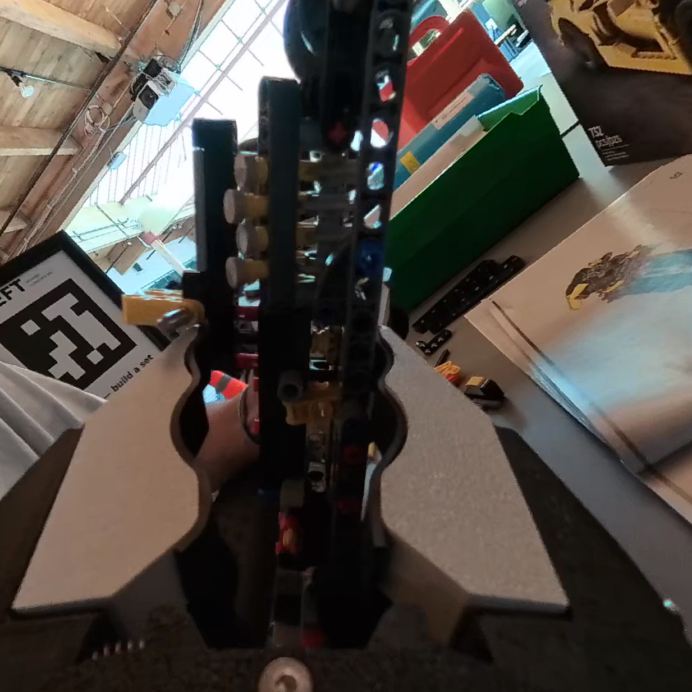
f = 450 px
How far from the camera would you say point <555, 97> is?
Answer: 96 centimetres.
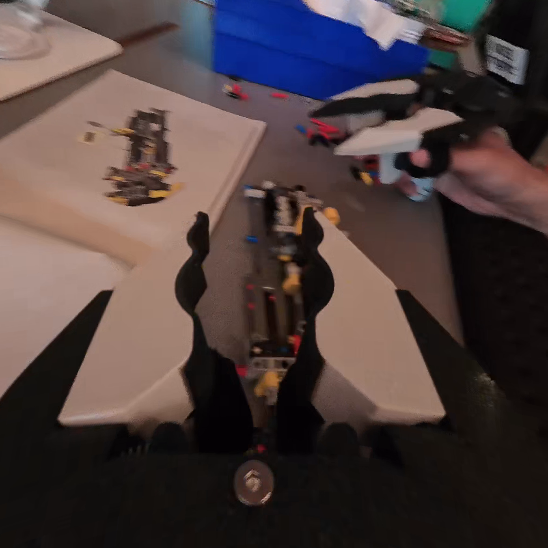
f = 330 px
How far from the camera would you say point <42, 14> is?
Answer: 41 centimetres.
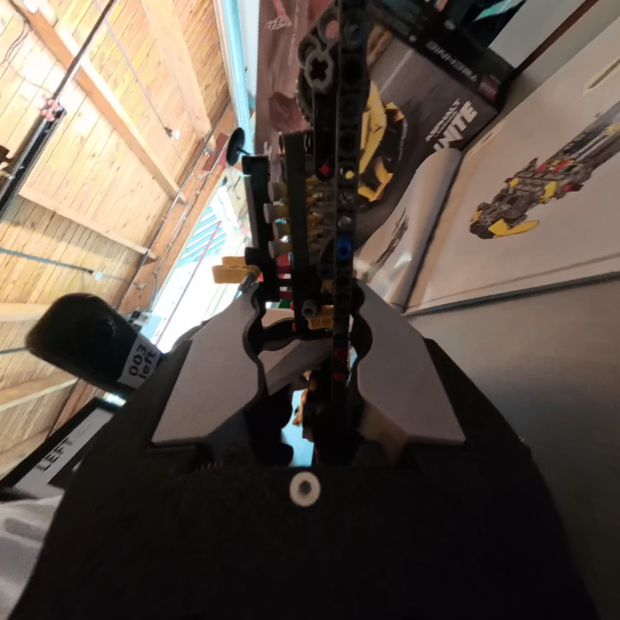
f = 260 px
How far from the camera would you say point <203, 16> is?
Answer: 375 centimetres.
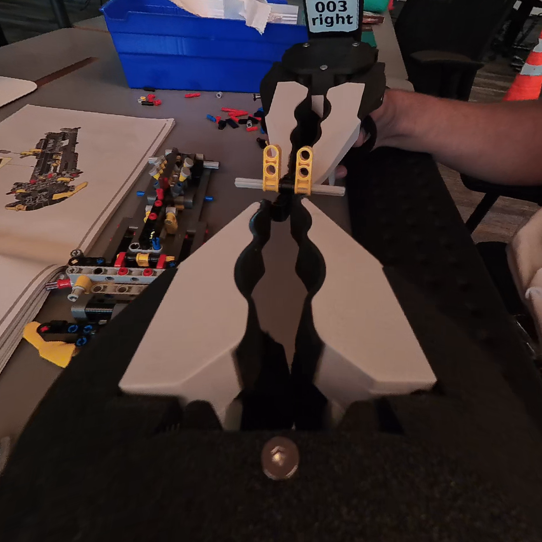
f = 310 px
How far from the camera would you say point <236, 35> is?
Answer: 42 centimetres.
